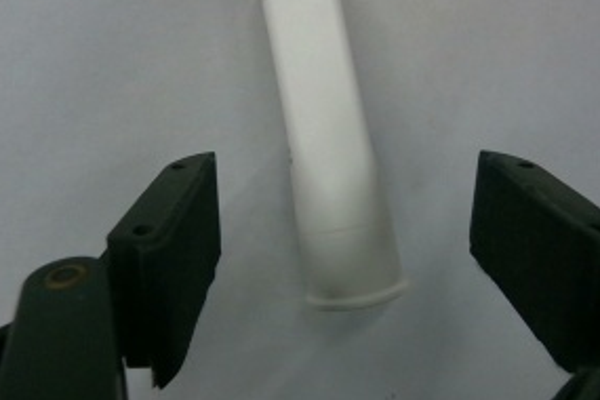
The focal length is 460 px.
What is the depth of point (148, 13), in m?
0.132
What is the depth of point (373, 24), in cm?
13.3
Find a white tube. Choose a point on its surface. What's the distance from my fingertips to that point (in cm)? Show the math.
Where the fingertips would meet: at (348, 182), depth: about 11.4 cm
White tube: at (333, 142), depth: about 11.0 cm
Forward = object depth - fingertip depth = 11.0 - 11.4 = -0.4 cm
Right of the fingertips: about -0.4 cm
Down from the fingertips: about -1.0 cm
Straight-line distance = sqrt(forward^2 + right^2 + down^2) = sqrt((-0.4)^2 + (-0.4)^2 + (-1.0)^2) = 1.1 cm
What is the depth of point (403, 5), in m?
0.133
